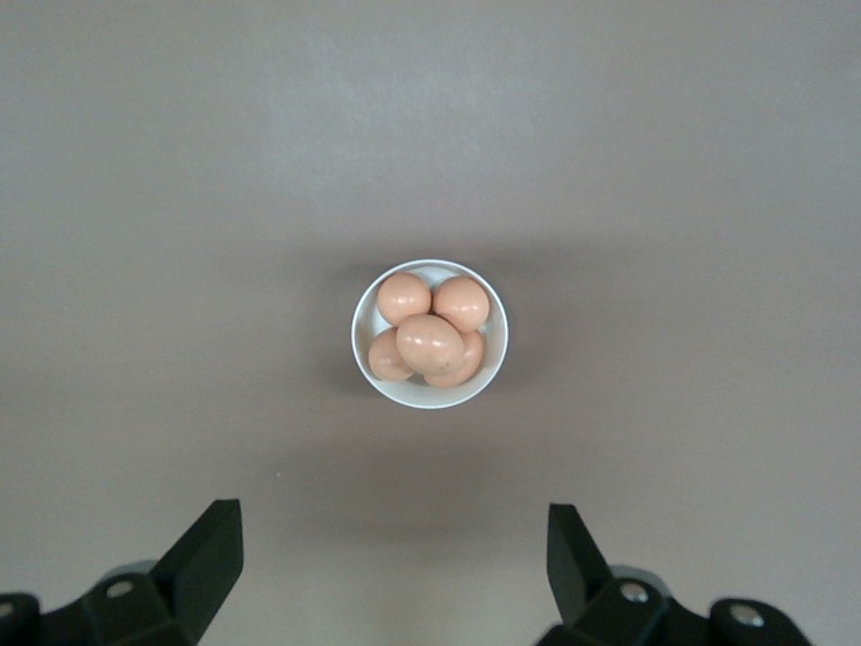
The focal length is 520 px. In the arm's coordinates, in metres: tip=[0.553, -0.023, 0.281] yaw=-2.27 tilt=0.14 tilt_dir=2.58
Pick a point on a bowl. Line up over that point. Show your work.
Bowl: pixel (427, 334)
Where the gripper would land: (409, 335)
Gap right in the image ≈ 0.012 m
Gap up in the image ≈ 0.001 m
Image right, in the arm's axes = (cos(yaw), sin(yaw)) = (cos(-2.27), sin(-2.27)) = (-0.644, -0.765)
Image up, in the arm's axes = (-sin(yaw), cos(yaw)) = (0.765, -0.644)
Move = gap right × image right + gap up × image up = 0.012 × (-0.644, -0.765) + 0.001 × (0.765, -0.644) = (-0.007, -0.010) m
Target = tip + move = (0.553, -0.023) + (-0.007, -0.010) = (0.546, -0.033) m
Distance to move = √((-0.007)² + (-0.010)²) = 0.012 m
Lined up to begin with (within 0.02 m)? 0.012 < 0.02, so yes
